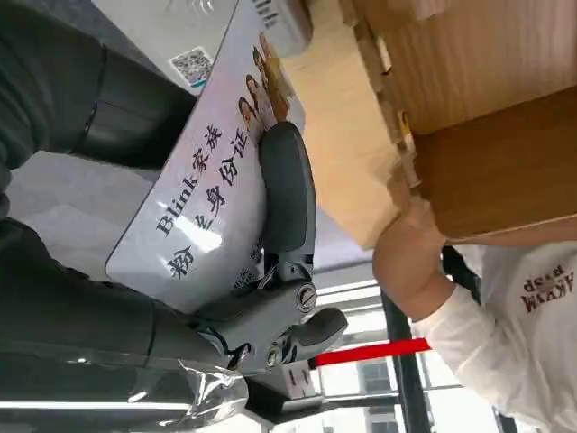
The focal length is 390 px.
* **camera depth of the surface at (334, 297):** 388.8 centimeters.
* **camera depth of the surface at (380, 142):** 35.6 centimeters.
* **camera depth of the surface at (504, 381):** 61.1 centimeters.
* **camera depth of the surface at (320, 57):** 25.8 centimeters.
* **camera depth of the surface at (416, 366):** 314.9 centimeters.
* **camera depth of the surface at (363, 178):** 41.5 centimeters.
